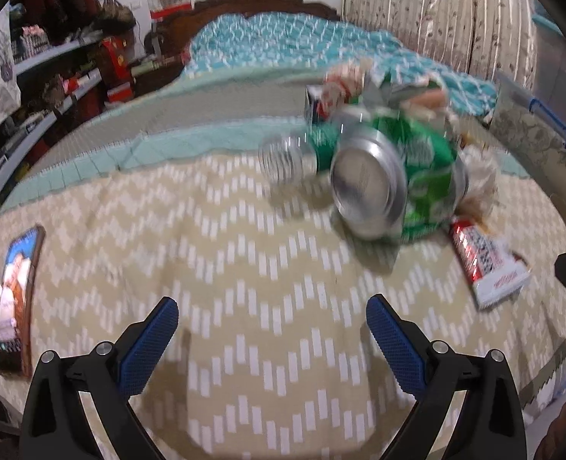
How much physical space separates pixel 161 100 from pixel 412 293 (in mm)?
569

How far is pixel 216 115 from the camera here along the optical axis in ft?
1.067

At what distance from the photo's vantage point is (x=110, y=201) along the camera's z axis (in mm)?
195

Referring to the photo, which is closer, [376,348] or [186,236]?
[376,348]

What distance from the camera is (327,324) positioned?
131 mm

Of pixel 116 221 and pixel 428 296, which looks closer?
pixel 428 296

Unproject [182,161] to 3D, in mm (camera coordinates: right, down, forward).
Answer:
(-109, -76, 234)

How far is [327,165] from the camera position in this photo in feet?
0.555

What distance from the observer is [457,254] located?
0.529ft

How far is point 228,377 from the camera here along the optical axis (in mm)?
110

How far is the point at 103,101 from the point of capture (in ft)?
4.115

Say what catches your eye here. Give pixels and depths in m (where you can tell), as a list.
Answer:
- crushed green can (387, 181): 0.124 m
- beige zigzag bedspread (242, 246): 0.165 m
- phone (17, 300)
- red-and-white wrapper (487, 262)
- clear plastic bottle (284, 162)

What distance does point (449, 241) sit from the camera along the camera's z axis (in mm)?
170

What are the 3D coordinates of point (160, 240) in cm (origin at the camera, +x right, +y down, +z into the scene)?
(-9.6, 0.8, 16.8)

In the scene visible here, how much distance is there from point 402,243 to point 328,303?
0.080 m

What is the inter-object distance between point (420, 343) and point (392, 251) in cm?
10.3

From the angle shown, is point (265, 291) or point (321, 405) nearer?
point (321, 405)

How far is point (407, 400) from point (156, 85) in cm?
205.6
